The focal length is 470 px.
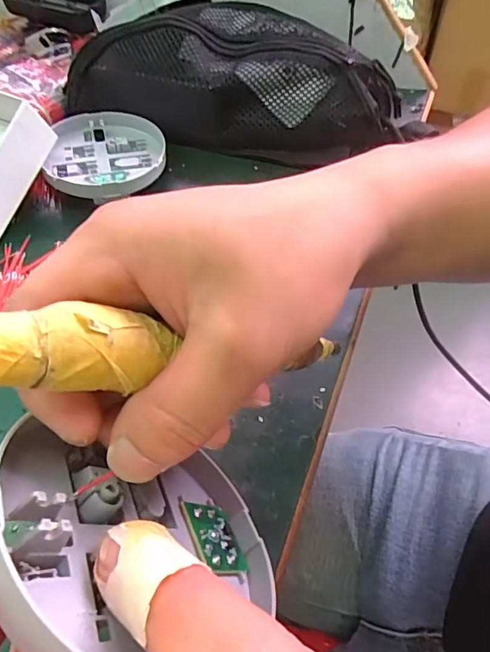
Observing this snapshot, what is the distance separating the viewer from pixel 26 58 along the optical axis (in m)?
0.476

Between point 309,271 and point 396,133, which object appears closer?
point 309,271

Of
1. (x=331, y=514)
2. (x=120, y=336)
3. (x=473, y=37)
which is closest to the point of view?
(x=120, y=336)

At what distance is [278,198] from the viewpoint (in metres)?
0.157

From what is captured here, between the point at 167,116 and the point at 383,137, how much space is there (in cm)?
18.6

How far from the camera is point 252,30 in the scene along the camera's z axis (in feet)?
1.357

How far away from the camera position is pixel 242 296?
138mm

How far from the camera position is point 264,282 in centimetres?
14.0

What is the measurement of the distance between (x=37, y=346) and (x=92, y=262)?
0.032 m

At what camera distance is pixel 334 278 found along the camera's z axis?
0.510 ft

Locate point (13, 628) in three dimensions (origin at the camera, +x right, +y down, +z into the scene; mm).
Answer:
(-54, 71, 105)

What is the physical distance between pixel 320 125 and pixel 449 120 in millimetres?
1049

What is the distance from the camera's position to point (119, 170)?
0.399 m

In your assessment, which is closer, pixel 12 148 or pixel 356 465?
pixel 12 148

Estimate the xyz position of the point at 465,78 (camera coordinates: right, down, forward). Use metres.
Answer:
(0.517, -0.580, 1.162)

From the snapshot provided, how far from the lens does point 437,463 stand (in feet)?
1.354

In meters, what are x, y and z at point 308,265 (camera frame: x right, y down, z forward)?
(0.020, -0.019, 0.148)

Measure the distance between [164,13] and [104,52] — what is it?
0.060 m

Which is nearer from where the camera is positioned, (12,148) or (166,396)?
(166,396)

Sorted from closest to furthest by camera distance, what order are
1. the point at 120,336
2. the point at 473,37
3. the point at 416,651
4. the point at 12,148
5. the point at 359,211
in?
the point at 120,336 < the point at 359,211 < the point at 416,651 < the point at 12,148 < the point at 473,37

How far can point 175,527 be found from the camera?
171mm

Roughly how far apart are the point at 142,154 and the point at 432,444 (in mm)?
368

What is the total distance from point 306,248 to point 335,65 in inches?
12.49
